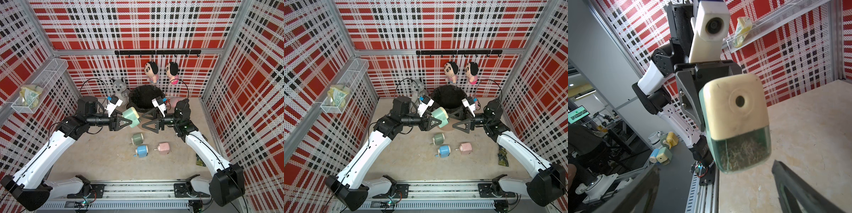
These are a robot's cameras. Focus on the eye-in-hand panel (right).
### Relative to the camera, is the translucent green tray @ (742, 151) farther off than the spot at (676, 31)? Yes or no?
No.

### Which of these is closer to the viewer: the spot at (695, 177) or the spot at (788, 187)?
The spot at (788, 187) is closer to the camera.

### What's the z-distance of the spot at (844, 158) from the camera? Measure in mm.
It's about 350 mm away.

### Need the closer of the spot at (576, 207) and the spot at (686, 94) to the camera.
That's the spot at (686, 94).

### dist the spot at (676, 31) to the translucent green tray @ (742, 151)? Measure in mm.
~227 mm

### the depth at the spot at (682, 9)? Measure in mm.
About 202 mm.

